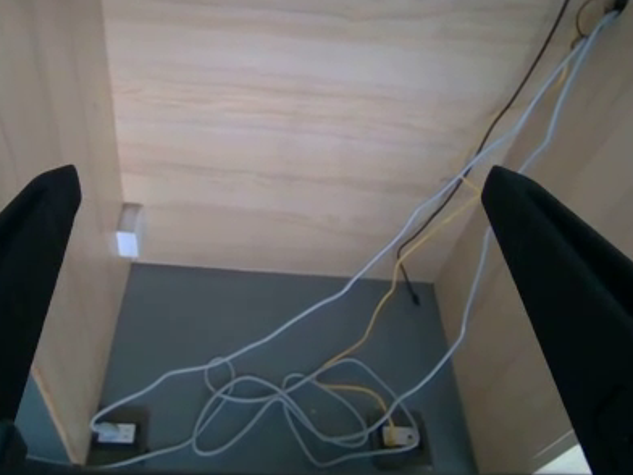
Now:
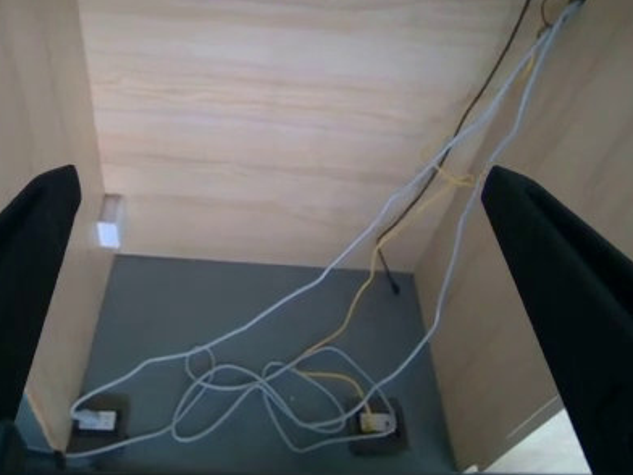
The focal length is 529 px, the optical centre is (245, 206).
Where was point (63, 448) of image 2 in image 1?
[83, 461]
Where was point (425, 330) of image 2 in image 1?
[449, 341]
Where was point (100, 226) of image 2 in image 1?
[119, 236]
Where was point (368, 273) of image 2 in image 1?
[390, 284]
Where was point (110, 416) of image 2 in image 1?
[130, 428]
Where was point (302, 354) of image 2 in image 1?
[323, 366]
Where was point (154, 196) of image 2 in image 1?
[173, 205]
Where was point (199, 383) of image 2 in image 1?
[219, 395]
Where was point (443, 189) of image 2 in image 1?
[469, 200]
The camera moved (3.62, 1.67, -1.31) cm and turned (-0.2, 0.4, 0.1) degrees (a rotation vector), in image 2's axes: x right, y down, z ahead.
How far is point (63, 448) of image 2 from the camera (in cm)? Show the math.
Match in image 1: (83, 461)
Lens distortion: small
With the camera's turn undone = (83, 461) rotated by (0.2, -0.4, -0.1) degrees = (80, 460)
Disparity in x = 80 - 63 = 17 px
Pixels from centre = 80 - 245 = -165 px
Depth = (focal length · move right - pixels from centre · move ahead) / disparity = (529 · 3.62 - (-165) · (-1.31)) / 17 = (1914.98 - 216.15) / 17 = 1698.83 / 17 = 99.9 cm
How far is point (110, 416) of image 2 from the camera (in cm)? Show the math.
Match in image 1: (130, 428)
Lens distortion: small
With the camera's turn undone = (130, 428) rotated by (0.2, -0.4, -0.1) degrees = (127, 426)
Disparity in x = 127 - 110 = 17 px
Pixels from centre = 127 - 245 = -118 px
Depth = (focal length · move right - pixels from centre · move ahead) / disparity = (529 · 3.62 - (-118) · (-1.31)) / 17 = (1914.98 - 154.58) / 17 = 1760.4 / 17 = 103.6 cm
